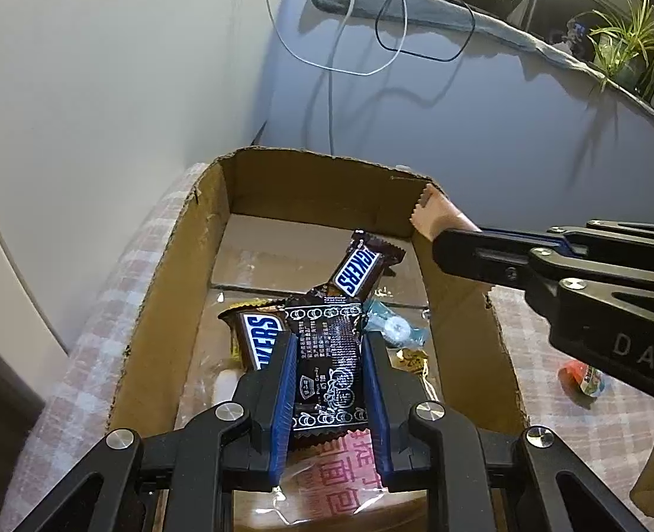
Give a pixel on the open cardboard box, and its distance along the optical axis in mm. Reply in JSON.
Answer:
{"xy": [171, 282], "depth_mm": 175}

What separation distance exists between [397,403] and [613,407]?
0.28 metres

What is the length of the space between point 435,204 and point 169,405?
0.16m

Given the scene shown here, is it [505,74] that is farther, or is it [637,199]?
[637,199]

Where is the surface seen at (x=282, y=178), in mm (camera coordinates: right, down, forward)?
(-34, -66, 271)

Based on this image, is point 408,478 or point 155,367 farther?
point 155,367

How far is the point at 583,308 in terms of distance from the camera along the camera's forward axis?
0.235 feet

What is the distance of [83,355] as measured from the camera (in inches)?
7.20

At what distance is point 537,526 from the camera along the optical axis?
46 millimetres

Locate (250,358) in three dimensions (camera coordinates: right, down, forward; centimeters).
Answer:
(-3.3, 4.0, 15.0)

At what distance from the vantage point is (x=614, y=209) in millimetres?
730

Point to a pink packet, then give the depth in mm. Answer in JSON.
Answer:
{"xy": [342, 477], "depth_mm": 131}

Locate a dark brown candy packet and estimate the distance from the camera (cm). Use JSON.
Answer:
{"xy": [328, 371], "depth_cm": 11.6}

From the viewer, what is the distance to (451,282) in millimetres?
233

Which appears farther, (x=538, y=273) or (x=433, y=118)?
(x=433, y=118)

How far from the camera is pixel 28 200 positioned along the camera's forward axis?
0.14 meters

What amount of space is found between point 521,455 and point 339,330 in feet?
0.24

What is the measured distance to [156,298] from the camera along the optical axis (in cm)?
15.7

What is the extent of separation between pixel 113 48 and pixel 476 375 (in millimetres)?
289

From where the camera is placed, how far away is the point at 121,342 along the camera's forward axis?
19.7 centimetres

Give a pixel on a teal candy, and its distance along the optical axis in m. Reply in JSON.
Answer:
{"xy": [393, 326], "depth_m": 0.232}
